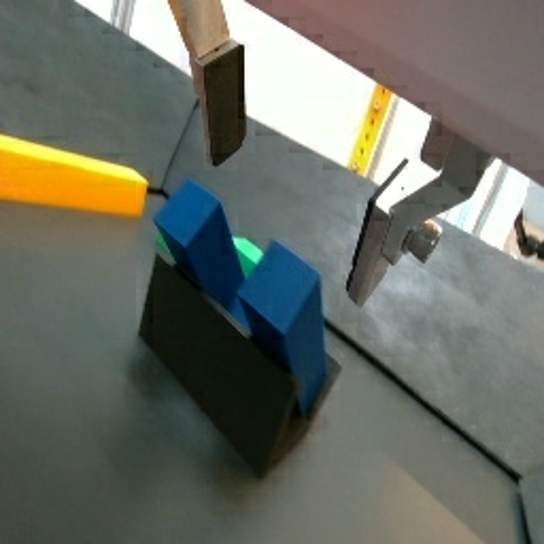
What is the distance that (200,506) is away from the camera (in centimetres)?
15.6

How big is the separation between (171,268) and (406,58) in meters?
0.18

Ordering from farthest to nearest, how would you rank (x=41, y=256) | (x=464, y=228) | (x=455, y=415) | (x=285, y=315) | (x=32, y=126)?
1. (x=464, y=228)
2. (x=32, y=126)
3. (x=455, y=415)
4. (x=41, y=256)
5. (x=285, y=315)

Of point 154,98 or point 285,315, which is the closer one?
point 285,315

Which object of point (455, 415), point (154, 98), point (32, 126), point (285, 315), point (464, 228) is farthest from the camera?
point (154, 98)

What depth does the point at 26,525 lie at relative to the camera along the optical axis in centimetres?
12.1

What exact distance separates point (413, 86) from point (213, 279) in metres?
0.17

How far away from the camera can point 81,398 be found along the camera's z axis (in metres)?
0.17

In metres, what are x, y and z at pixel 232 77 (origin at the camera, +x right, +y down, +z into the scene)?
(-0.014, -0.063, 0.142)

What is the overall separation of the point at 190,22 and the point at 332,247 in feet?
1.16

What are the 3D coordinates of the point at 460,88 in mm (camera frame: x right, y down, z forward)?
(36, -26, 61)

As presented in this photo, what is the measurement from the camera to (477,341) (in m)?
0.37

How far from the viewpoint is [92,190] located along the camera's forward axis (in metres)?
0.37

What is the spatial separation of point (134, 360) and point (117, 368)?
0.01 metres

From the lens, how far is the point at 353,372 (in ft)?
1.12

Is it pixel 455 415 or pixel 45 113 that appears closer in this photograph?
pixel 455 415

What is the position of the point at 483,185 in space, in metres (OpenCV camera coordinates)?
(0.317, -0.097, 0.479)

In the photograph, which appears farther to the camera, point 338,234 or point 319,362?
point 338,234

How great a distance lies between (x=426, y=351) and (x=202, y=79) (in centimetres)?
33.8

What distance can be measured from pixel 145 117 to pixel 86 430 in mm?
478

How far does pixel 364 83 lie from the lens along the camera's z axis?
1.975 ft

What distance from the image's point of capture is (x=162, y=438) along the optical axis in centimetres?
17.7

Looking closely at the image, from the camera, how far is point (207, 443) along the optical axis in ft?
0.62
